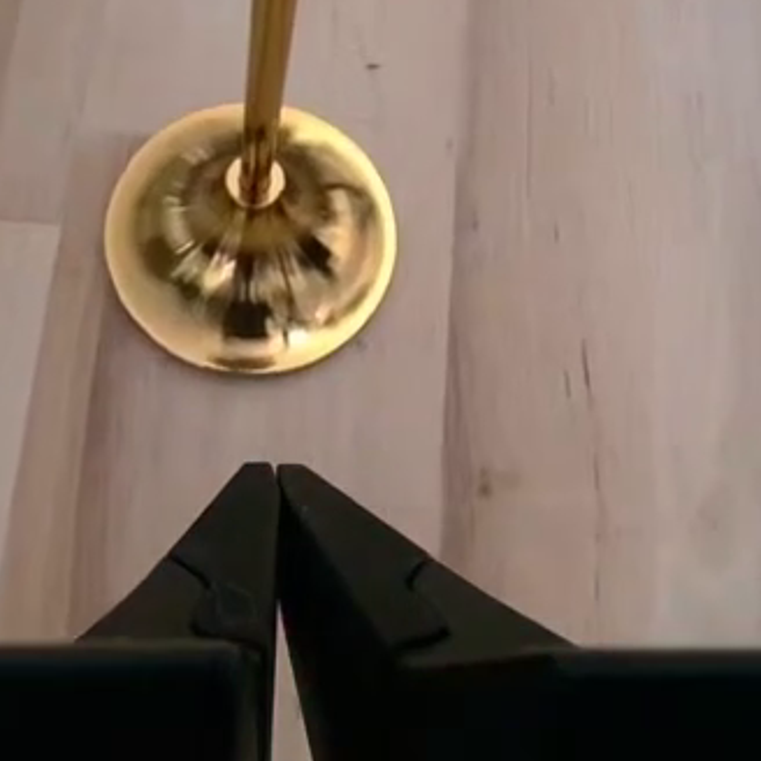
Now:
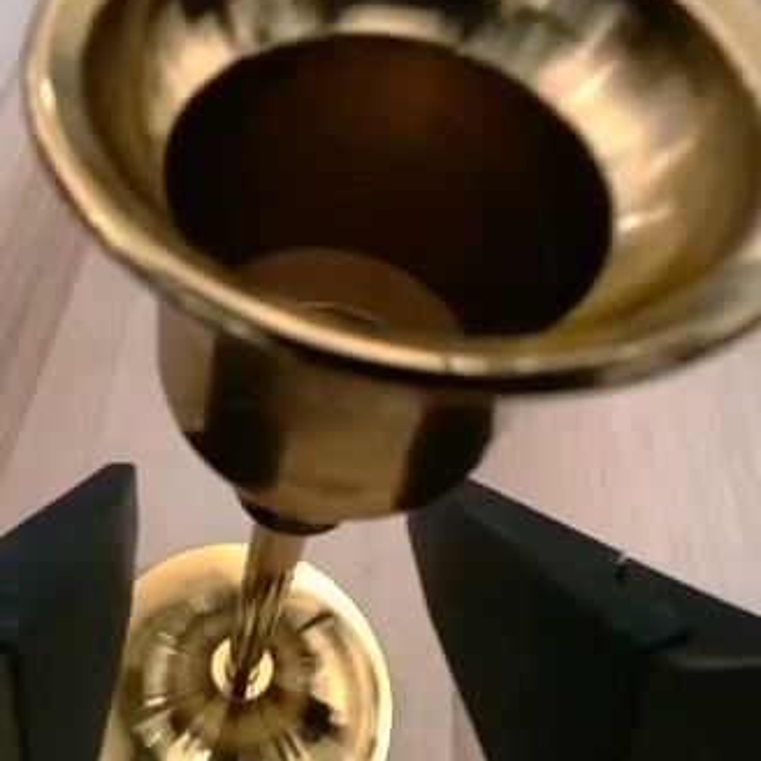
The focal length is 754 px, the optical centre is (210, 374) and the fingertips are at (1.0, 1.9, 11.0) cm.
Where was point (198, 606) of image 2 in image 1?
[194, 158]
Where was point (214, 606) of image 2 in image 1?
[214, 152]
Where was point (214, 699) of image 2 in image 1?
[234, 212]
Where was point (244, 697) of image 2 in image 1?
[258, 203]
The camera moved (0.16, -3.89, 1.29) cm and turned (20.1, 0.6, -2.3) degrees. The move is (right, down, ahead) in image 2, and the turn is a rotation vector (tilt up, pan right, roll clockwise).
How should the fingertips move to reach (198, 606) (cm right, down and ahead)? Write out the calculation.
Same point in image 1: (194, 158)
Lens distortion: small
Corrected for the turn = (194, 158) rotated by (-20.1, -0.6, 2.3) degrees = (190, 428)
Parallax in y = 428 - 606 = -178 px
Pixels from centre = 428 - 374 = 54 px
Depth = (focal length × move down - pixels from centre × move ahead) / parallax = (754 × (-3.89) - 54 × 1.29) / (-178) = (-2933.06 - 69.66) / (-178) = -3002.72 / (-178) = 16.9 cm
Right of the camera = (x - centre x) × depth / focal length = (198 - 210) × 16.9 / 754 = -0.3 cm
Down from the camera = (y - centre y) × depth / focal length = (606 - 374) × 16.9 / 754 = 5.2 cm
Offset = (right, down, depth) - fingertips = (-0.3, 5.2, 16.9) - (1.0, 1.9, 11.0) = (-1.3, 3.3, 5.9) cm
If I closed now, would that point be between the fingertips? no
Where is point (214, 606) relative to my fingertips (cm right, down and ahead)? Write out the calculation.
Same point in image 1: (214, 152)
Lens distortion: small
Corrected for the turn = (214, 152) rotated by (-20.1, -0.6, 2.3) degrees = (209, 423)
Parallax in y = 423 - 606 = -183 px
Pixels from centre = 423 - 374 = 49 px
Depth = (focal length × move down - pixels from centre × move ahead) / parallax = (754 × (-3.89) - 49 × 1.29) / (-183) = (-2933.06 - 63.21) / (-183) = -2996.27 / (-183) = 16.4 cm
Right of the camera = (x - centre x) × depth / focal length = (214 - 210) × 16.4 / 754 = 0.1 cm
Down from the camera = (y - centre y) × depth / focal length = (606 - 374) × 16.4 / 754 = 5.0 cm
Offset = (right, down, depth) - fingertips = (0.1, 5.0, 16.4) - (1.0, 1.9, 11.0) = (-0.9, 3.1, 5.4) cm
If I closed now, would that point be between the fingertips? no
